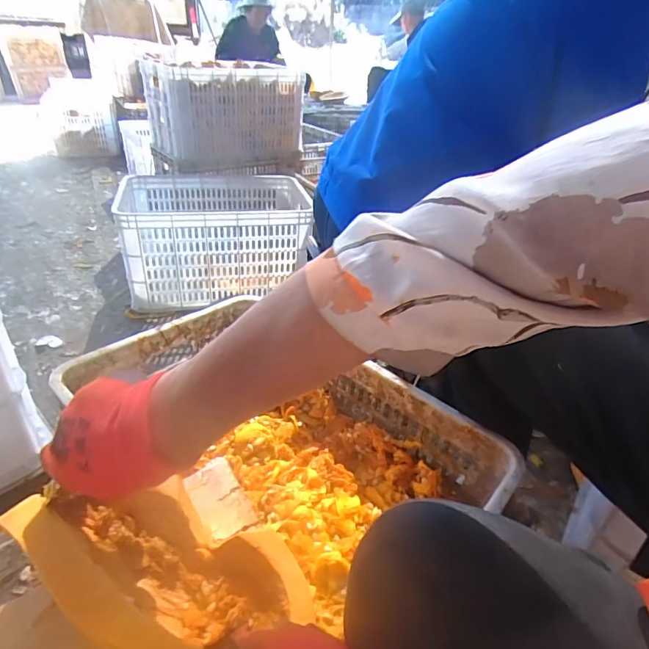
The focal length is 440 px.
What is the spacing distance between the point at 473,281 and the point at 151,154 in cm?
165.2

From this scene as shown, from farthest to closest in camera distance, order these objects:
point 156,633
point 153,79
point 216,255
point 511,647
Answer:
point 153,79, point 216,255, point 156,633, point 511,647

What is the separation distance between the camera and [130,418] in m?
0.286

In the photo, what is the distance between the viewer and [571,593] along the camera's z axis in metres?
0.238

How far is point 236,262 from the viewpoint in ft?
3.908

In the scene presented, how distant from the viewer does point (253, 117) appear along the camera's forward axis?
147.5 cm

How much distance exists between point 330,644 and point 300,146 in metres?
1.734

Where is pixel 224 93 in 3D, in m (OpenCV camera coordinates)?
(-0.309, -0.711, 1.369)

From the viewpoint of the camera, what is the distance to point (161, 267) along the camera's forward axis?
3.699 ft

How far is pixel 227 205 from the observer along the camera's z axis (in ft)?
4.548

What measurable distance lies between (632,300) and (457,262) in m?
0.076

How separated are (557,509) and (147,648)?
699 mm

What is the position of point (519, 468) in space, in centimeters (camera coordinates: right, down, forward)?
(22.5, 16.6, 51.3)

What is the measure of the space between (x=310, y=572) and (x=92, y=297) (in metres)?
1.013

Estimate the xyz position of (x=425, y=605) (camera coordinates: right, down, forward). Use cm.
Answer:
(5.4, 14.9, 23.6)

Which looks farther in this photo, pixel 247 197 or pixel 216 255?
pixel 247 197

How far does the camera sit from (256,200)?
4.640 ft

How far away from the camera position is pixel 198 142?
1.416 metres

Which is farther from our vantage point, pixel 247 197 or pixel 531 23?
pixel 247 197

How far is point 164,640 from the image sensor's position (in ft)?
0.924

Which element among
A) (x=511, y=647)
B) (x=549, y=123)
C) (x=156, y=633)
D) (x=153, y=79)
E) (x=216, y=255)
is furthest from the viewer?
(x=153, y=79)

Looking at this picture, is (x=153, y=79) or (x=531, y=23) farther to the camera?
(x=153, y=79)

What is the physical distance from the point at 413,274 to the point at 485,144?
29.70 inches
